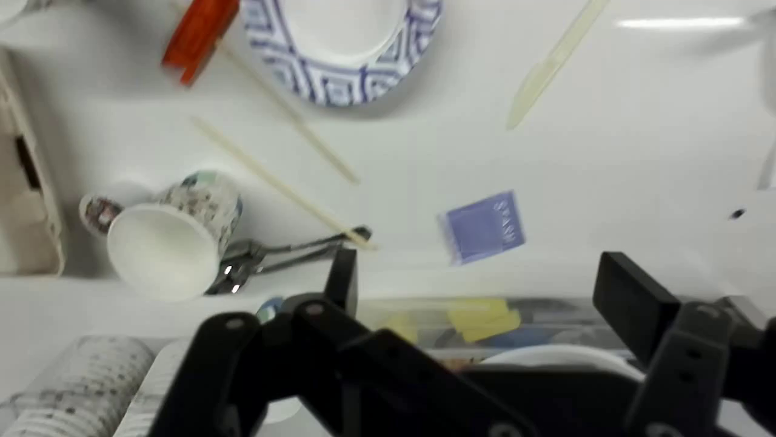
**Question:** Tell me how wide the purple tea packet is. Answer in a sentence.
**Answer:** A gripper closing on the purple tea packet needs an opening of about 3.0 inches.

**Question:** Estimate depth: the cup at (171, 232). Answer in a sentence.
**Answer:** From where the picture was taken, the cup at (171, 232) is about 14.2 inches away.

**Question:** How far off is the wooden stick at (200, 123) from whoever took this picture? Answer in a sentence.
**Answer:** From the viewpoint of this photo, the wooden stick at (200, 123) is 16.6 inches away.

